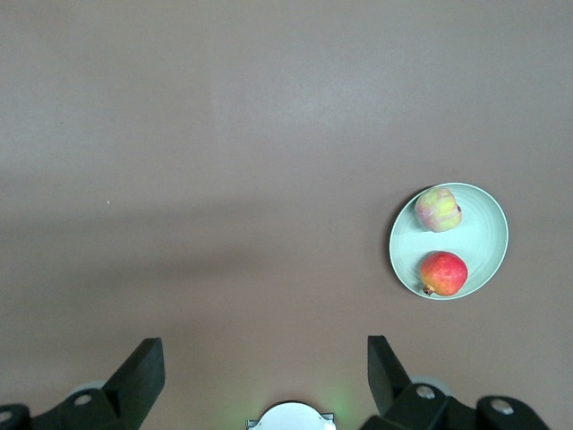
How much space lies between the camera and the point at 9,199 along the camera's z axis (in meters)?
0.612

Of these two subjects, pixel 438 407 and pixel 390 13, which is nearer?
pixel 438 407

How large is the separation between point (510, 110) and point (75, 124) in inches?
30.12

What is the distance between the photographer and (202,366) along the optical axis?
27.42 inches

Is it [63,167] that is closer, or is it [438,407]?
[438,407]

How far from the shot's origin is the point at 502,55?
593 millimetres

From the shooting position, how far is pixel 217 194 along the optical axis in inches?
24.66

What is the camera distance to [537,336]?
71.0cm

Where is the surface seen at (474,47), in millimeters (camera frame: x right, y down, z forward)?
(320, -291, 589)

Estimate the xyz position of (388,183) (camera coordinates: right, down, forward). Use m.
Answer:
(0.182, -0.061, 0.634)

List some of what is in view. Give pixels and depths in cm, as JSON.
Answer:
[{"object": "green plate", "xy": [481, 235], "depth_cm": 65.4}]

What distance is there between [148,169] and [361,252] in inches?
16.45

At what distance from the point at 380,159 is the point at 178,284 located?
44.3cm

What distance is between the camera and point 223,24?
568 millimetres

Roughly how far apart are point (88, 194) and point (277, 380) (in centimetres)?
51.2

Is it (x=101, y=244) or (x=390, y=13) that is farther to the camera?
(x=101, y=244)

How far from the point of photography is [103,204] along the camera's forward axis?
622mm

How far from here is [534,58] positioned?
59.6 centimetres
